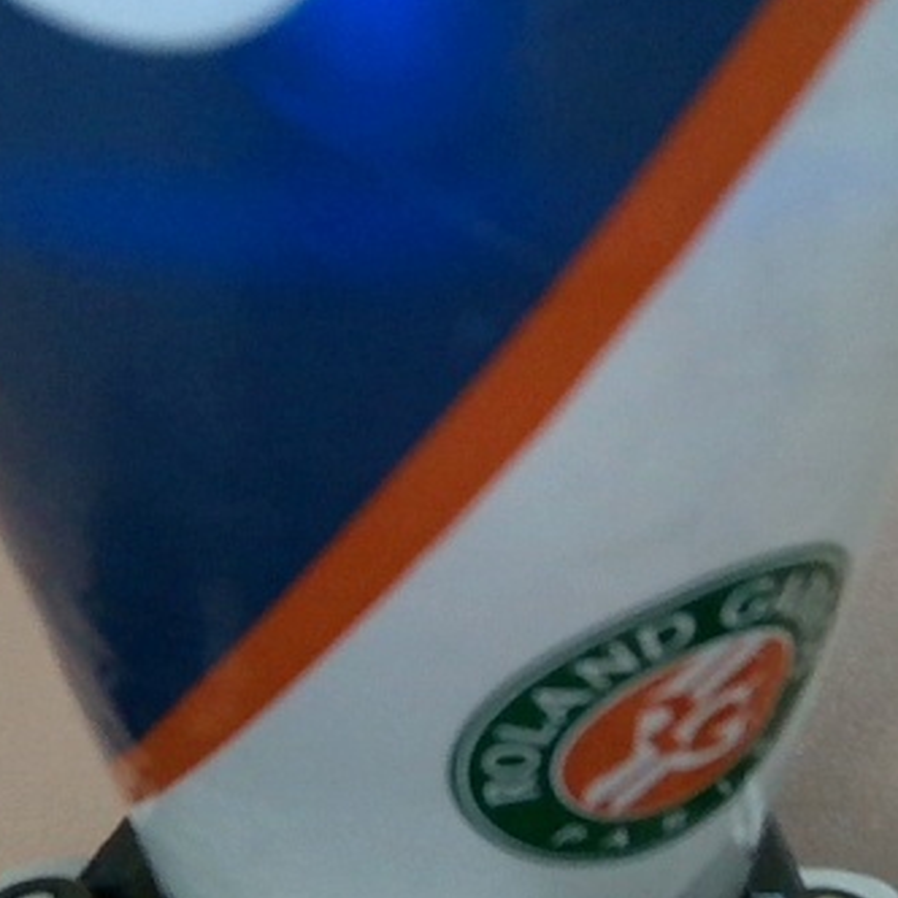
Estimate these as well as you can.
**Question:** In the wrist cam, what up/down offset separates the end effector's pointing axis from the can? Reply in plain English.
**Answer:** Offset is 8.4 centimetres up.

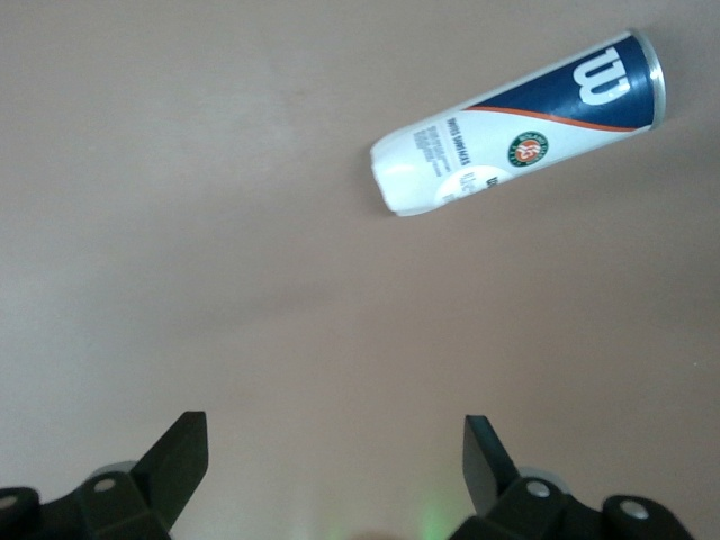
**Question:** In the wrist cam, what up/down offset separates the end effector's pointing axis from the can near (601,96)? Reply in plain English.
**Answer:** Offset is 17.3 centimetres up.

